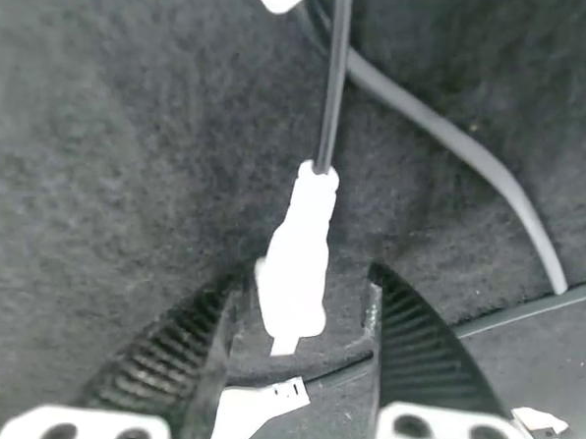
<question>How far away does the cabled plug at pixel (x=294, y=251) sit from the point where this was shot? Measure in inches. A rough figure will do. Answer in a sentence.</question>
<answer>The range from the camera to the cabled plug at pixel (x=294, y=251) is 4 inches.</answer>
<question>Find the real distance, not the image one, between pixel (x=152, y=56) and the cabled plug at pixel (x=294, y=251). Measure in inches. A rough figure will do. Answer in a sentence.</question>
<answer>A straight line from pixel (x=152, y=56) to the cabled plug at pixel (x=294, y=251) would be 2 inches long.</answer>
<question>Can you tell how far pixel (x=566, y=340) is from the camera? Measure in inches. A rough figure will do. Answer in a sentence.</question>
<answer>From the viewpoint of this photo, pixel (x=566, y=340) is 7 inches away.</answer>
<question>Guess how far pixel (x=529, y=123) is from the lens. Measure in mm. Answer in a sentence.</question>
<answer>Measured from the camera, pixel (x=529, y=123) is 97 millimetres away.</answer>
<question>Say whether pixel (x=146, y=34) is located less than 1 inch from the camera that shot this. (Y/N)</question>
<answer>N</answer>
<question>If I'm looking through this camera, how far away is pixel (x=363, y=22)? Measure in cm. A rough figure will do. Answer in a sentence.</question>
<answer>From the viewpoint of this photo, pixel (x=363, y=22) is 8 centimetres away.</answer>
